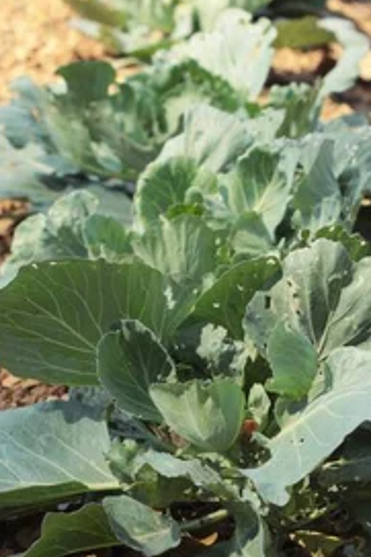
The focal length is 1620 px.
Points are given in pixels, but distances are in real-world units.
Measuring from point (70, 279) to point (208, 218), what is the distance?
0.50 m

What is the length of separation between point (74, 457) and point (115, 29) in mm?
2701

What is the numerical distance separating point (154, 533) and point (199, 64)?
1641 millimetres

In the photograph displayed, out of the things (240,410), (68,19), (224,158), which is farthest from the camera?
(68,19)

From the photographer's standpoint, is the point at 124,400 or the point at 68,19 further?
the point at 68,19

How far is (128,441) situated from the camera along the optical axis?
258cm

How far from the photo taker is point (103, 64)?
146 inches

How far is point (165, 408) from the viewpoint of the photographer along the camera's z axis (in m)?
2.49

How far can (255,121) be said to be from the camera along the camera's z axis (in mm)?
3356

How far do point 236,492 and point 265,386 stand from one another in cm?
21

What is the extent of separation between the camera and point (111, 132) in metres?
3.70

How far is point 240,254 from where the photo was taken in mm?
2895

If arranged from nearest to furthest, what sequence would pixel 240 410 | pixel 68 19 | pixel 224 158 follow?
pixel 240 410, pixel 224 158, pixel 68 19

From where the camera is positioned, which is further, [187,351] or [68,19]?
[68,19]

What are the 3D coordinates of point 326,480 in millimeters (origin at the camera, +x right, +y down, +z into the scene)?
(219, 313, 2508)

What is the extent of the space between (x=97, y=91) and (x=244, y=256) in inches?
38.9

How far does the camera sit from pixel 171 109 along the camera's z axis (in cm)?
377

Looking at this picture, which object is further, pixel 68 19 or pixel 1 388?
pixel 68 19

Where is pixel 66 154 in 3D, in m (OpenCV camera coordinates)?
(-0.27, -0.28, 3.73)

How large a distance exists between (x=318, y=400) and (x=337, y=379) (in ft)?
0.15

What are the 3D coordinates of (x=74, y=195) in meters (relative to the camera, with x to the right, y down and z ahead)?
(-0.20, -0.15, 2.92)

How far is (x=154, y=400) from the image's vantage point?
2.50 metres

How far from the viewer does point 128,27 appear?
5.00m
